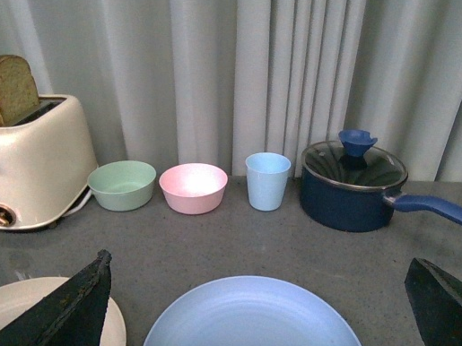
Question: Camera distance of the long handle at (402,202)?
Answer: About 0.511 meters from the camera.

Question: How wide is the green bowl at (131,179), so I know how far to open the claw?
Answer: I'd put it at 0.109 meters.

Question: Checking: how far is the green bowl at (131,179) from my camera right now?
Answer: I'd estimate 0.676 meters.

